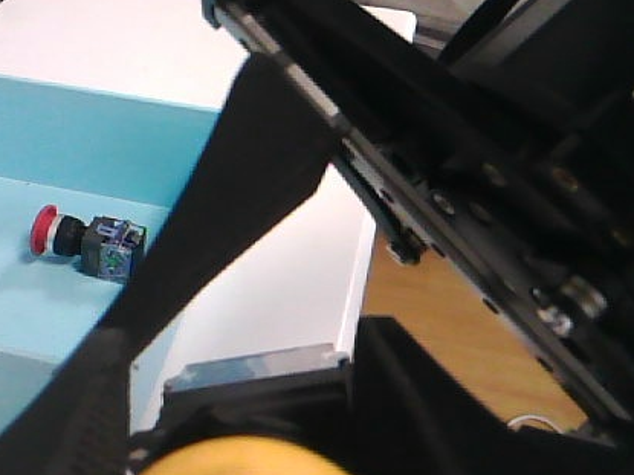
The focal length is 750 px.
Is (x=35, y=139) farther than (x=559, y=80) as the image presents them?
Yes

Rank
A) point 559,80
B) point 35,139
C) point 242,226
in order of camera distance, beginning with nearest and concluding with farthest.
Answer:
point 559,80 → point 242,226 → point 35,139

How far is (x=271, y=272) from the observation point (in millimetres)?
550

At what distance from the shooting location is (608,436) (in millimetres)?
152

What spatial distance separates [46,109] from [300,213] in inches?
8.27

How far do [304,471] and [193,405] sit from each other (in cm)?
4.9

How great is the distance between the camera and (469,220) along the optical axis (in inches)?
5.93

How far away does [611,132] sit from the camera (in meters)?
0.135

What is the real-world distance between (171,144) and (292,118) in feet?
1.341

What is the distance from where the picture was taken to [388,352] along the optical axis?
0.101m

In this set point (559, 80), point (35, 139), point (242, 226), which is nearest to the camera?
point (559, 80)

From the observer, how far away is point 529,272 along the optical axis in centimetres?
14.8

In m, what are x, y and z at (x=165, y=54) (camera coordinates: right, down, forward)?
(-0.151, -0.183, 0.730)

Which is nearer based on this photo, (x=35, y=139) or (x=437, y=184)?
(x=437, y=184)

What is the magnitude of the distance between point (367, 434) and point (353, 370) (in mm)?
12

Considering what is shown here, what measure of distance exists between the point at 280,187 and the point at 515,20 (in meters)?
0.057

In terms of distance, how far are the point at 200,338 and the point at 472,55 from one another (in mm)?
384

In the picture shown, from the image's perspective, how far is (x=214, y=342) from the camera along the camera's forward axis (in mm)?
501

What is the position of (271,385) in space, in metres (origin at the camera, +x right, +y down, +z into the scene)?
(-0.008, 0.026, 0.139)

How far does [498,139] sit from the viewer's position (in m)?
0.140

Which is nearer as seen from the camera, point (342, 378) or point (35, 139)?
point (342, 378)

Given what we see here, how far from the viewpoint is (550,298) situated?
0.147 meters

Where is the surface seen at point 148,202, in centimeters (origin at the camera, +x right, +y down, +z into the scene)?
(-13.2, -2.7, 58.3)
